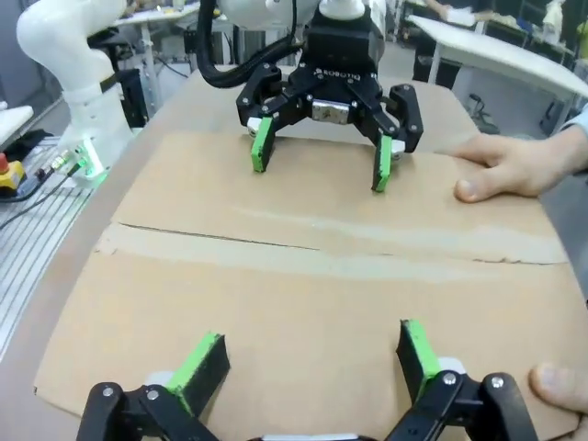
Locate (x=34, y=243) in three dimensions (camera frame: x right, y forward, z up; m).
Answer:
(-0.494, 0.485, -0.030)

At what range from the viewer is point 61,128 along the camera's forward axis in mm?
2166

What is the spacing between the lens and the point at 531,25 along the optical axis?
4.252 meters

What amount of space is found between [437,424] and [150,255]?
19.3 cm

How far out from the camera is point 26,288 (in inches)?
16.43

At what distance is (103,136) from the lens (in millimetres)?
572

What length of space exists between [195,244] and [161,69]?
2161mm

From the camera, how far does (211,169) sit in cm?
26.7

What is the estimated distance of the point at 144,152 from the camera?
44.5cm

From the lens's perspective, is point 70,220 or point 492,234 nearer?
point 492,234

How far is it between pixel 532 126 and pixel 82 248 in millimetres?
3623

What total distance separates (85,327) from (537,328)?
0.900 ft

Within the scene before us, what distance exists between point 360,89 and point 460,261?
17.4 cm

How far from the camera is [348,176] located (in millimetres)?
267

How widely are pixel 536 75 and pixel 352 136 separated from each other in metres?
1.309

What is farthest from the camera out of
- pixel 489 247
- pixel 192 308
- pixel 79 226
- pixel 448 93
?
pixel 448 93

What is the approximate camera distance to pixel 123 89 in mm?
1669

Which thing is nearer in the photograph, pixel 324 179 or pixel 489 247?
pixel 489 247

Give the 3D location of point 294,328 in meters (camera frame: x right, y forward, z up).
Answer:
(-0.002, 0.160, -0.050)

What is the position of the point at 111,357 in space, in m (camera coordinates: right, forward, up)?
(-0.104, 0.156, -0.072)

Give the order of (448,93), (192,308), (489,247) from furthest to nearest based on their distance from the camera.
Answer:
(448,93)
(489,247)
(192,308)

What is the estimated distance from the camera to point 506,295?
0.176 metres
